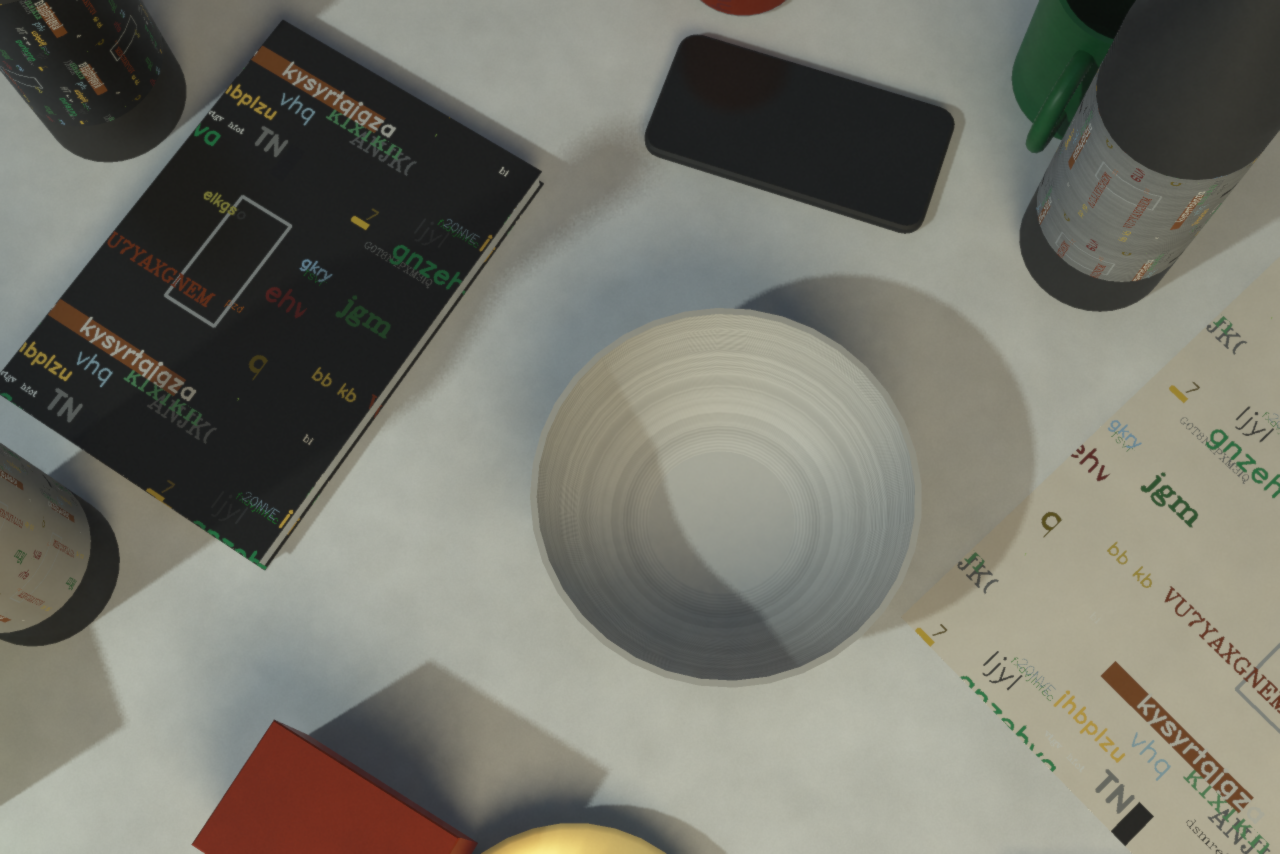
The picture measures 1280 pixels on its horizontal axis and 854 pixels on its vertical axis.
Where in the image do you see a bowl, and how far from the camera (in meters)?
(726, 497), 0.754 meters

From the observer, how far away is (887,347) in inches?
30.67

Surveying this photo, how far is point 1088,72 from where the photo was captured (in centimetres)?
74.7

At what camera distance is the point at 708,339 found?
2.411 feet

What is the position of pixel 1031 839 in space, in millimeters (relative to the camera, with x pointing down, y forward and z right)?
(188, 709, 178)

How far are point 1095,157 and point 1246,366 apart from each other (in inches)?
6.80

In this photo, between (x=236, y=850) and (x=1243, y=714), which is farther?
(x=1243, y=714)

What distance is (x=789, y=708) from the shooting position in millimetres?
728

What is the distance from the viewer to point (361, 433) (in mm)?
770

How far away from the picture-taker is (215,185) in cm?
79.5

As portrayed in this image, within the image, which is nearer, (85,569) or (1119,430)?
(85,569)

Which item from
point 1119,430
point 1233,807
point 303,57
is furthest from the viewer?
point 303,57

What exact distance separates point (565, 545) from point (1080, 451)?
0.26 m

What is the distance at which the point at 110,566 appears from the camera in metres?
0.74

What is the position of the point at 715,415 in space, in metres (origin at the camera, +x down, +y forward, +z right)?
(-0.006, 0.760, 0.037)

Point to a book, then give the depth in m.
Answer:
[270, 291], 0.778 m

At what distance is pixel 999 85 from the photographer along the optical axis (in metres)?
0.82

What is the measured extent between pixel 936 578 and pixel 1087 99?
0.762 feet

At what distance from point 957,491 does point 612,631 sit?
187 mm
